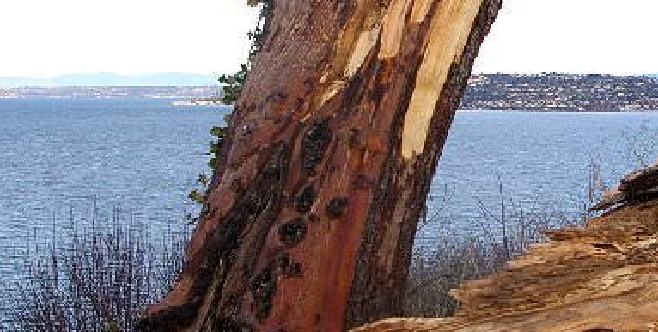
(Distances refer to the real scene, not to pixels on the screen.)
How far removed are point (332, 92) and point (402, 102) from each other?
0.43 meters

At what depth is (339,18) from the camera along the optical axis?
6.77 m

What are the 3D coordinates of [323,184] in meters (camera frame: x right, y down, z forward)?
(-0.02, 0.11, 6.52)

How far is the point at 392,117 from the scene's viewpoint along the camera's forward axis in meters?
6.61

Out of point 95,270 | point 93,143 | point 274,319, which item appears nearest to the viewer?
point 274,319

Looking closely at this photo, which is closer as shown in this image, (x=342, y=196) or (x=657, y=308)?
(x=657, y=308)

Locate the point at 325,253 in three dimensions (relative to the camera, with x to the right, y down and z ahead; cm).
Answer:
(-1, 52, 652)

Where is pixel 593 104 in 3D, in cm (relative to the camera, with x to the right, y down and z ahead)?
(1432, -338, 5806)

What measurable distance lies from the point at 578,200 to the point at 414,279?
15.4m

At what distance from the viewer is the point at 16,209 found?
114 feet

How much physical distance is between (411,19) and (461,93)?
60 cm

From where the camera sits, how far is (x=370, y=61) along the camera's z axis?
661 centimetres

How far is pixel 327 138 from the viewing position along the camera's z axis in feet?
21.5

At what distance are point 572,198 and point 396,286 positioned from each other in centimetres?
2246

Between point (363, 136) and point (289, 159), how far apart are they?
0.46 m

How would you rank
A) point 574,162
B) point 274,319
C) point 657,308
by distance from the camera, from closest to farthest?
point 657,308 → point 274,319 → point 574,162

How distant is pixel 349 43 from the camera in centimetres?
673

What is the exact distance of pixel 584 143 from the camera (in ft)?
219

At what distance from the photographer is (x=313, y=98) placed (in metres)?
6.70

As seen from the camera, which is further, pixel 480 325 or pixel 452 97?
pixel 452 97

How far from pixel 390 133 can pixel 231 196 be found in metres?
1.04

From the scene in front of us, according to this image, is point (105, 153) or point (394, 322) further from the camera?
point (105, 153)

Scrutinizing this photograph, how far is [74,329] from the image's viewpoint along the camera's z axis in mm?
12195
